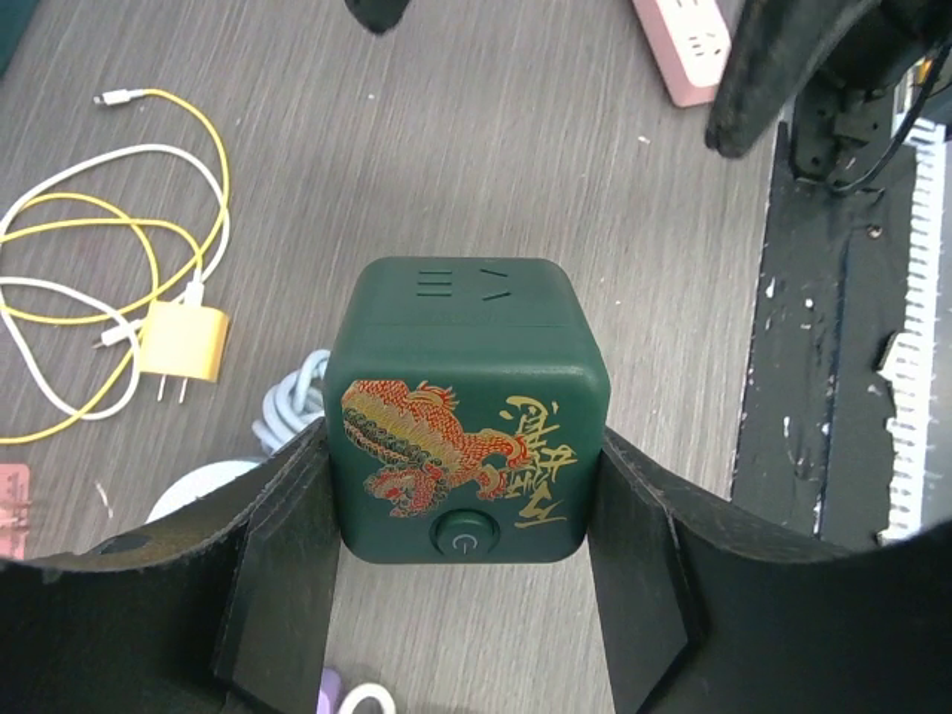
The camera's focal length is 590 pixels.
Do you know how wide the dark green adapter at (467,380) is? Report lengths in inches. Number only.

2.1

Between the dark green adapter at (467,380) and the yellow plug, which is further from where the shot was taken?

yellow plug

